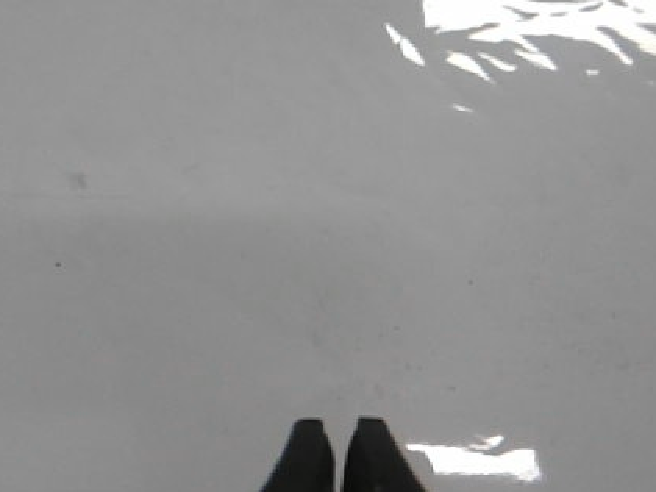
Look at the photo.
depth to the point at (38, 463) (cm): 15.3
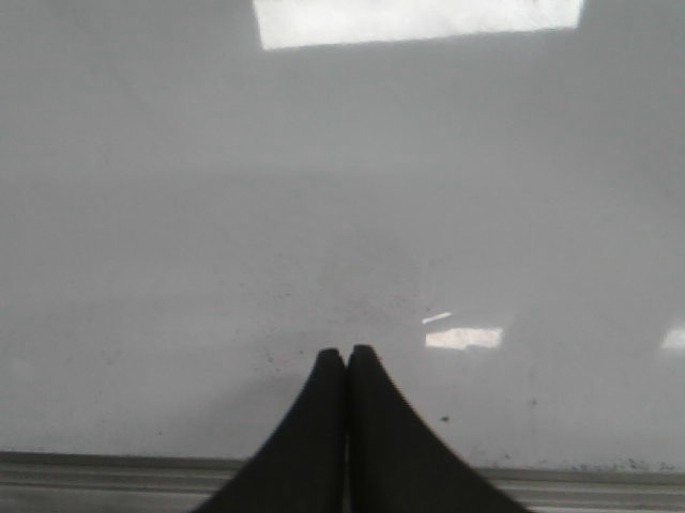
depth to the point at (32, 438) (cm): 14.9
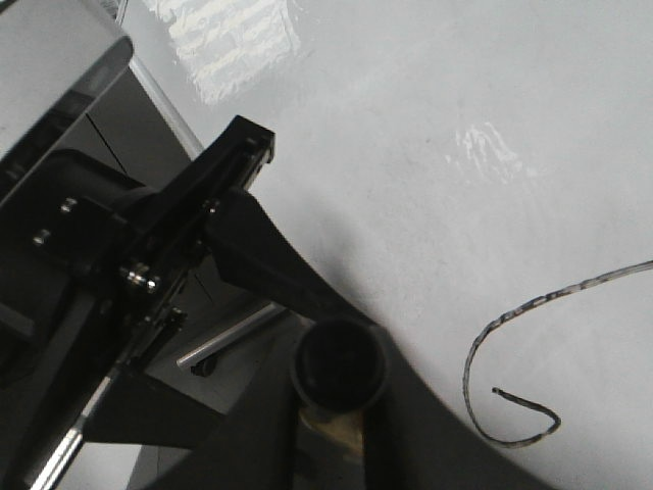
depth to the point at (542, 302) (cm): 21.7
